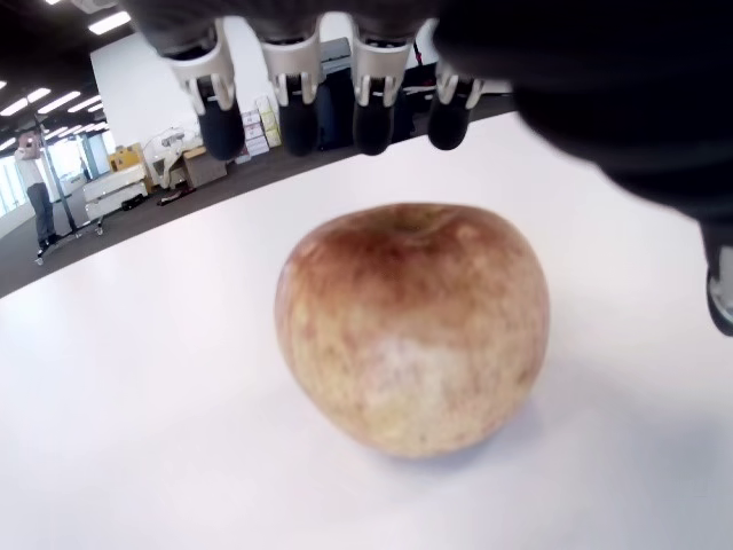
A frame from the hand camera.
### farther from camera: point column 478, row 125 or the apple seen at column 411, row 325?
point column 478, row 125

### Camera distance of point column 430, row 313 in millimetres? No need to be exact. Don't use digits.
ninety-eight millimetres

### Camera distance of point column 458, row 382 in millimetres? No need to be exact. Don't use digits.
one hundred millimetres

